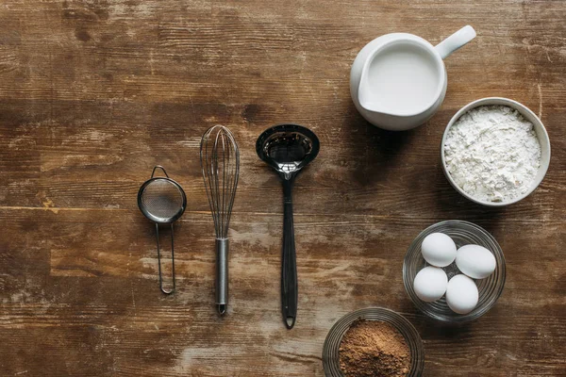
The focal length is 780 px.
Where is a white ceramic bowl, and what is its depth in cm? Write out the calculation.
Position in the image: (539, 134)
Edge pixels: (441, 154), (549, 140)
Apparent size = sqrt((549 - 441)**2 + (154 - 140)**2) = 109 px
Actual size ~ 14.6 cm
Depth = focal length * actual size / apparent size = 780 * 14.6 / 109 = 104.5 cm
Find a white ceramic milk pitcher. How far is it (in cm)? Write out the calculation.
Position in the image: (402, 78)
Edge pixels: (357, 110), (472, 27)
Apparent size = sqrt((472 - 357)**2 + (110 - 27)**2) = 142 px
Actual size ~ 18.5 cm
Depth = focal length * actual size / apparent size = 780 * 18.5 / 142 = 101.6 cm
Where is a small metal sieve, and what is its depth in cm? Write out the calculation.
Position in the image: (162, 210)
Edge pixels: (158, 165), (169, 293)
Apparent size = sqrt((169 - 158)**2 + (293 - 165)**2) = 128 px
Actual size ~ 18.1 cm
Depth = focal length * actual size / apparent size = 780 * 18.1 / 128 = 110.3 cm
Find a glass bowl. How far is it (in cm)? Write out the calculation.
Position in the image: (483, 285)
Edge pixels: (436, 319), (474, 224)
Apparent size = sqrt((474 - 436)**2 + (319 - 224)**2) = 102 px
Actual size ~ 14.2 cm
Depth = focal length * actual size / apparent size = 780 * 14.2 / 102 = 108.6 cm
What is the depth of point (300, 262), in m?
1.11
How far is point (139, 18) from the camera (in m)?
1.10
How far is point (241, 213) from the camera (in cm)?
111.2
